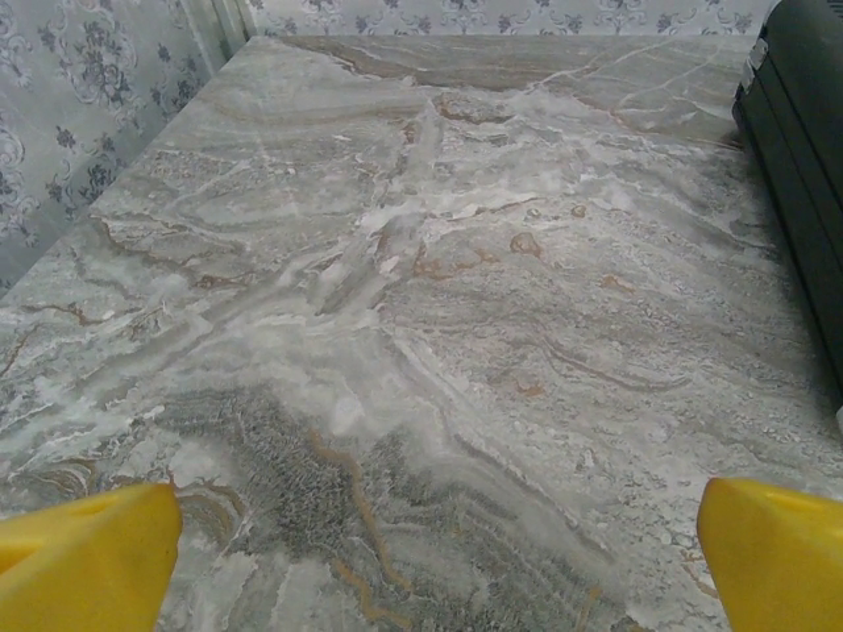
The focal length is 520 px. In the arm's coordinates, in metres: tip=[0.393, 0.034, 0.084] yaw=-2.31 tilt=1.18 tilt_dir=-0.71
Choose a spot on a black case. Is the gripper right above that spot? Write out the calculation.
Black case: at (804, 171)
Going straight down, the gripper lands at: (449, 604)
Gap right in the image: about 0.136 m
Gap up in the image: about 0.132 m
Image right, in the arm's axes = (cos(yaw), sin(yaw)) = (cos(-2.31), sin(-2.31)) = (-0.674, -0.739)
Image up, in the arm's axes = (-sin(yaw), cos(yaw)) = (0.739, -0.674)
Move = gap right * image right + gap up * image up = 0.136 * (-0.674, -0.739) + 0.132 * (0.739, -0.674) = (0.006, -0.189) m
Goal = tip + move = (0.393, 0.034) + (0.006, -0.189) = (0.399, -0.155) m
Length of the move = sqrt(0.006^2 + (-0.189)^2) = 0.189 m
Lined up (within 0.02 m)? 0.189 >= 0.02, so no
